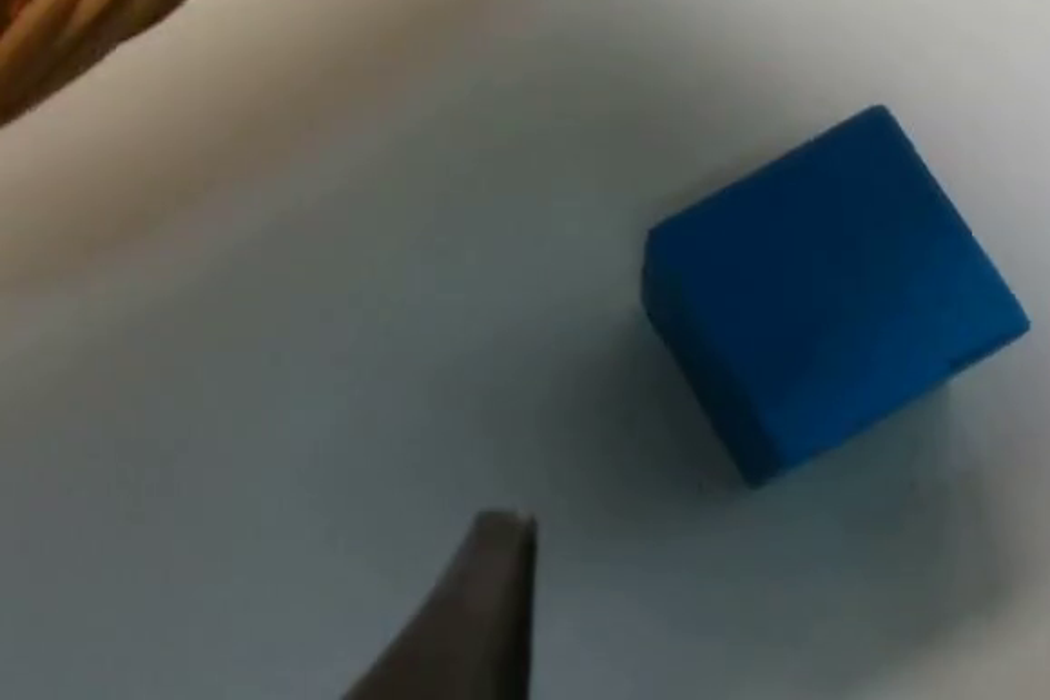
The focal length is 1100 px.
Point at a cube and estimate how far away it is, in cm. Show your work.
Position in the image: (829, 292)
Endpoints: (751, 173), (894, 411)
Size in pixels = √((894 − 751)² + (411 − 173)²) = 278 px
True size ≈ 4.7 cm
Depth = focal length × true size ÷ size in pixels = 1100 × 4.7 ÷ 278 = 18.6 cm
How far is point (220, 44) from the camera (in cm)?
26.2
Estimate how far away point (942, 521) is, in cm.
22.9
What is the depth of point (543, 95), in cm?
25.7
